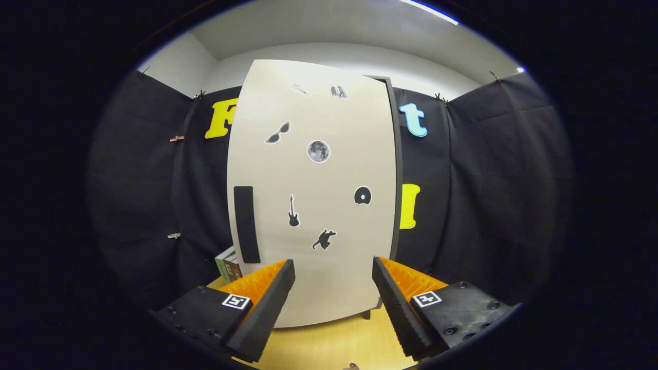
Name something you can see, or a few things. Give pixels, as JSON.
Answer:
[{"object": "tall cream cabinet door", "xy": [329, 237]}, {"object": "light wooden tabletop", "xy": [329, 345]}]

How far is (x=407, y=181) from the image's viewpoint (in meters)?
0.93

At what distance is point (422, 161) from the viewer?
0.93 metres

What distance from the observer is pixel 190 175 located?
0.77 metres

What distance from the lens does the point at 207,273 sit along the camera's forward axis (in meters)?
0.77

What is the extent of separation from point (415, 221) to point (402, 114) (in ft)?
2.54

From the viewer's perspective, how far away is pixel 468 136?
808 millimetres

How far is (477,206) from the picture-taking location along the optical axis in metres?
0.77

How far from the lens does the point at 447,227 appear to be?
0.95m

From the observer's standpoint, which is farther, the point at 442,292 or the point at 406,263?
the point at 406,263

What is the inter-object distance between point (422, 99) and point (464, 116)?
0.34 m

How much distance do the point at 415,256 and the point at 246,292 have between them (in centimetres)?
114.5

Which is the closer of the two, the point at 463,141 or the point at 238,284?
the point at 238,284

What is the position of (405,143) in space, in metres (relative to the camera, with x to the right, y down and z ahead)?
(0.434, -0.336, 0.910)

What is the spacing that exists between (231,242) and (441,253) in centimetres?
139.3

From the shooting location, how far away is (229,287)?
0.08 m

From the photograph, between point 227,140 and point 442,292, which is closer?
point 442,292

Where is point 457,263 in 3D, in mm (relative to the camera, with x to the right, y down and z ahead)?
(861, 568, 821)
